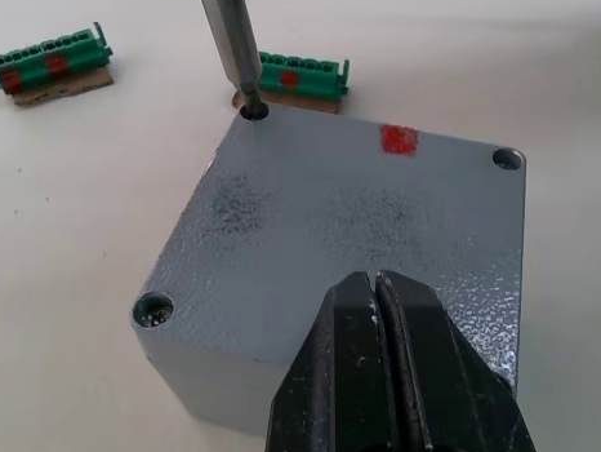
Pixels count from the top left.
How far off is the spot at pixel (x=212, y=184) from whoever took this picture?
~11.4 centimeters

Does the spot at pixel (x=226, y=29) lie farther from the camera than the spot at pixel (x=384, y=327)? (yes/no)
yes

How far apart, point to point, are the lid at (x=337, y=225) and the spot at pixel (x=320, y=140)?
~2.6 centimeters

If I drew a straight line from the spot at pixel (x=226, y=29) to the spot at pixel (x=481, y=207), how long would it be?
~6.8 centimeters

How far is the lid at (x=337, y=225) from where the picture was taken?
~10.7 centimeters

